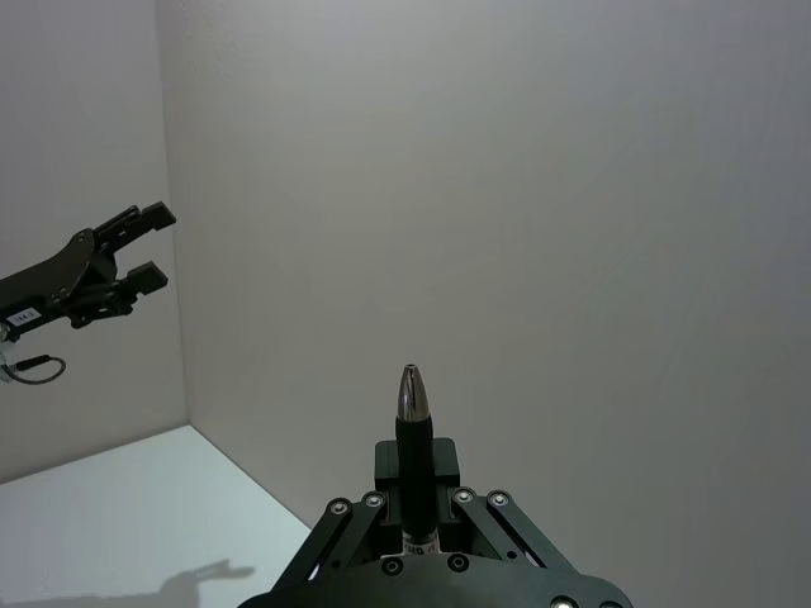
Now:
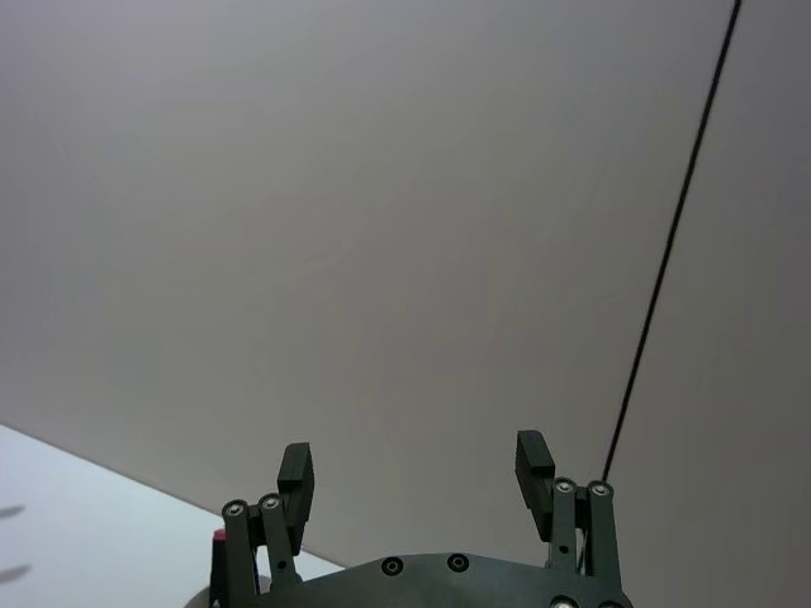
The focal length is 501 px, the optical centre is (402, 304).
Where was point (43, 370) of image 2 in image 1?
[275, 437]
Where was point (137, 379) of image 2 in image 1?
[346, 464]
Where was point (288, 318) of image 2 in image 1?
[490, 438]
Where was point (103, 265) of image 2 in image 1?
[320, 354]
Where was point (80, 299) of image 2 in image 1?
[302, 381]
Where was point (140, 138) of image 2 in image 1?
[350, 240]
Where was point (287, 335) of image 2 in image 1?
[488, 455]
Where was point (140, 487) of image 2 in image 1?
hidden
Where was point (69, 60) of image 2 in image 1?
[297, 170]
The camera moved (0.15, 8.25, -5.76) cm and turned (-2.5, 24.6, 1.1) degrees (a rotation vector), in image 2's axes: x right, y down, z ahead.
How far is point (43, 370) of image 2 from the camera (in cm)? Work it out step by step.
In image 1: (275, 437)
Lens distortion: small
Corrected for the turn = (275, 437) rotated by (2.5, -24.6, -1.1) degrees = (6, 448)
Parallax in y = 448 − 370 = 78 px
Pixels from centre = 448 − 304 = 144 px
Depth = (focal length × move down − pixels from centre × move ahead) ÷ parallax = (501 × 8.25 − 144 × (-5.76)) ÷ 78 = (4133.25 − (-829.44)) ÷ 78 = 4962.69 ÷ 78 = 63.6 cm
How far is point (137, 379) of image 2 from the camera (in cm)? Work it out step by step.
In image 1: (346, 464)
Lens distortion: small
Corrected for the turn = (346, 464) rotated by (2.5, -24.6, -1.1) degrees = (108, 466)
Parallax in y = 466 − 379 = 87 px
Pixels from centre = 466 − 304 = 162 px
Depth = (focal length × move down − pixels from centre × move ahead) ÷ parallax = (501 × 8.25 − 162 × (-5.76)) ÷ 87 = (4133.25 − (-933.12)) ÷ 87 = 5066.37 ÷ 87 = 58.2 cm
